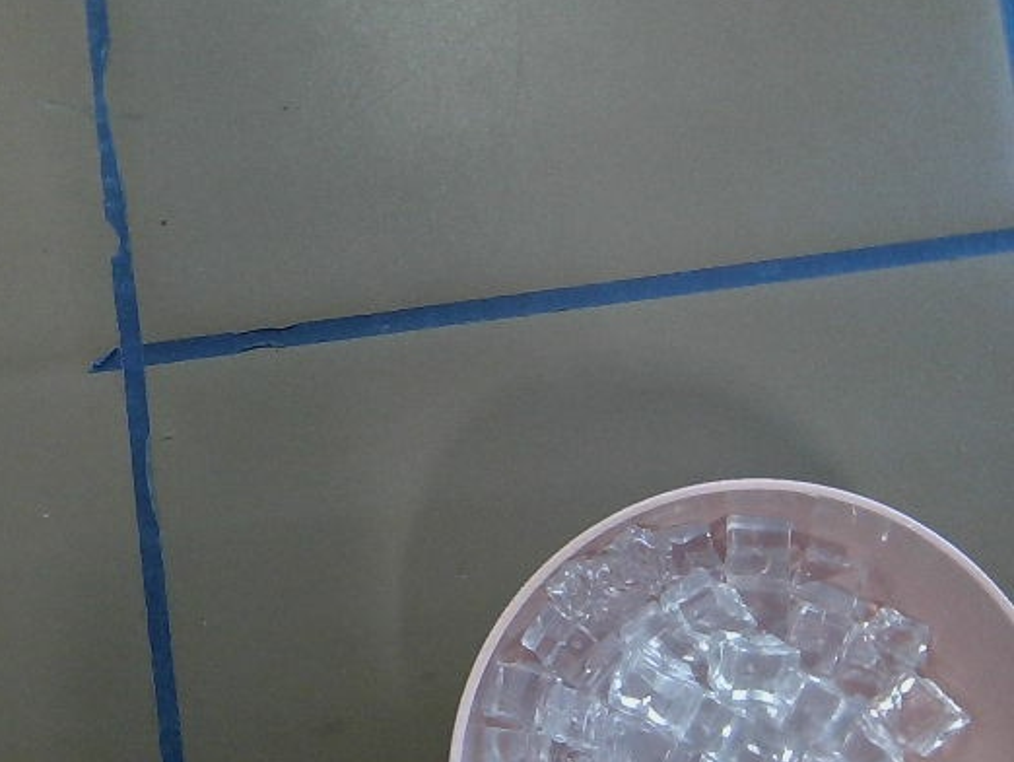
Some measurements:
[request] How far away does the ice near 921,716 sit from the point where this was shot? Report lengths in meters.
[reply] Somewhere near 0.33m.
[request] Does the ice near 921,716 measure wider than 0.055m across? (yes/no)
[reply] No
